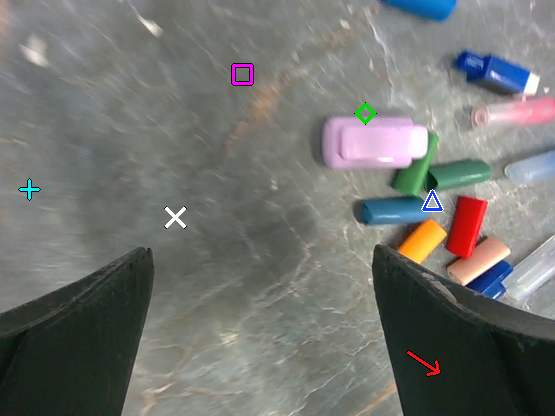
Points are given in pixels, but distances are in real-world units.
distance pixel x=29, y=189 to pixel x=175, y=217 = 6.2 cm
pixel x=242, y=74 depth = 16.6 cm
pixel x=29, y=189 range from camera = 15.7 cm
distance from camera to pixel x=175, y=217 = 17.0 cm
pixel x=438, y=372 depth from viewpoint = 9.4 cm
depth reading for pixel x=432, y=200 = 19.4 cm
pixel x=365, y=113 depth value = 17.9 cm
